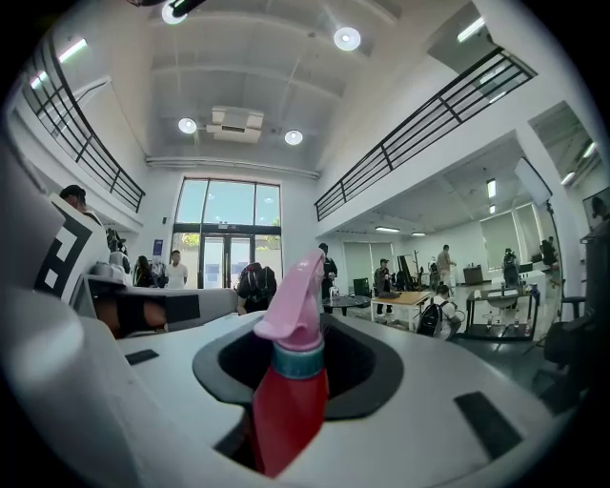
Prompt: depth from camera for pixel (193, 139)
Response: 301.2 centimeters.

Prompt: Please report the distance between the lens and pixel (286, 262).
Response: 364.9 centimeters.

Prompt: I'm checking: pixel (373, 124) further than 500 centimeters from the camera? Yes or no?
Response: No.

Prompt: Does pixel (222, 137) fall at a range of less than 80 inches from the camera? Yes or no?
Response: No.

